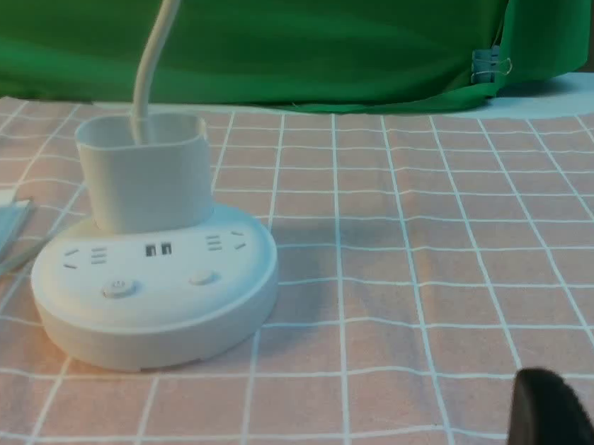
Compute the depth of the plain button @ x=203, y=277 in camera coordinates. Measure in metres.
0.344 metres or so.

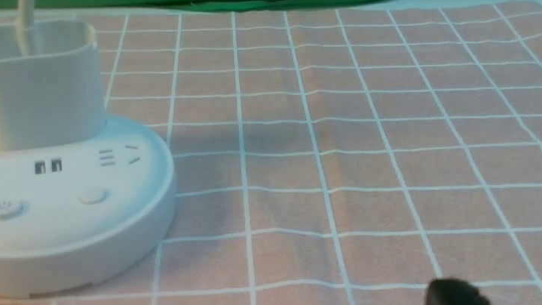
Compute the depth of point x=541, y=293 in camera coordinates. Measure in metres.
0.337 metres or so.

